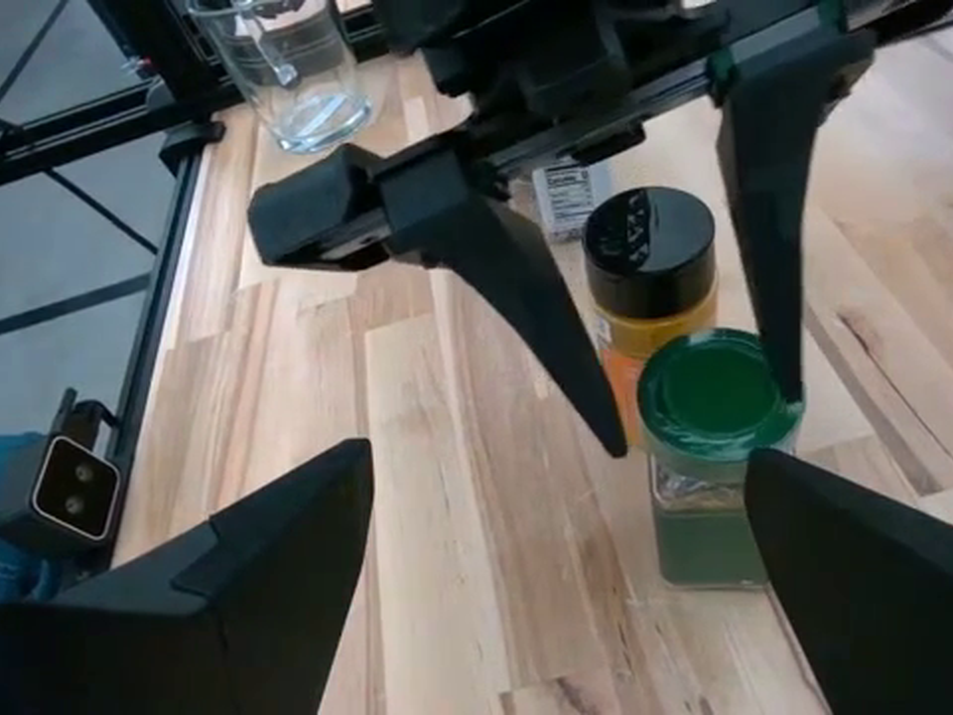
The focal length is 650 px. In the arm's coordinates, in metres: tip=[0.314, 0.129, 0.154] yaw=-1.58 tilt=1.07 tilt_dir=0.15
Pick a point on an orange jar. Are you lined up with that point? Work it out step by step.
Orange jar: at (646, 279)
Where the gripper would land if it went straight down: (659, 690)
Error right in the image ≈ 0.021 m (measured parallel to the ground, though from here the point appears left of the landing spot)
Error up in the image ≈ 0.086 m
Image right, in the arm's axes = (cos(yaw), sin(yaw)) = (cos(-1.58), sin(-1.58)) = (-0.009, -1.000)
Image up, in the arm's axes = (-sin(yaw), cos(yaw)) = (1.000, -0.009)
Move = error right * image right + error up * image up = 0.021 * (-0.009, -1.000) + 0.086 * (1.000, -0.009) = (0.086, -0.022) m
Target = tip + move = (0.314, 0.129) + (0.086, -0.022) = (0.400, 0.107) m
Length of the move = sqrt(0.086^2 + (-0.022)^2) = 0.089 m
Lined up (within 0.02 m)? 0.089 >= 0.02, so no
